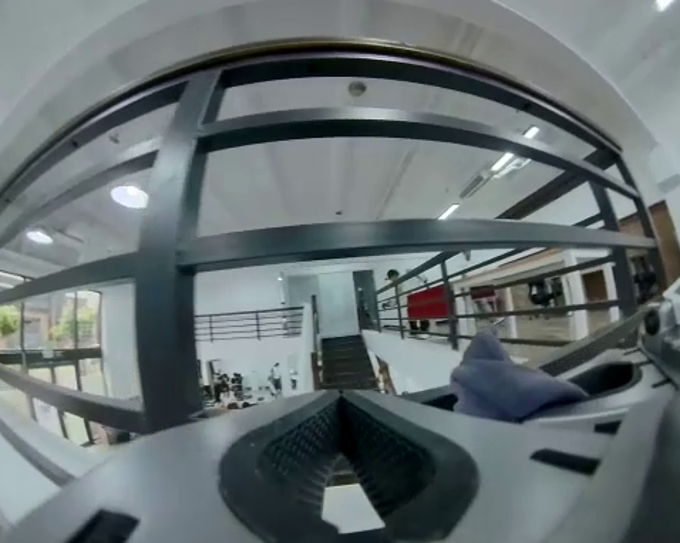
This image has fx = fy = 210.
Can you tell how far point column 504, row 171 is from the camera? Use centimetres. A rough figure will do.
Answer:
332
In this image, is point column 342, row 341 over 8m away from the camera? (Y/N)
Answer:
N
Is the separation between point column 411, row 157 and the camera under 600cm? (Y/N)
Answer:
Y
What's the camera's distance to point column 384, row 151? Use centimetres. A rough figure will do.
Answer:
402
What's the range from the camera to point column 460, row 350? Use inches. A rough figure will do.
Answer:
68
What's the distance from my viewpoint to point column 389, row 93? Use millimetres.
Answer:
2721
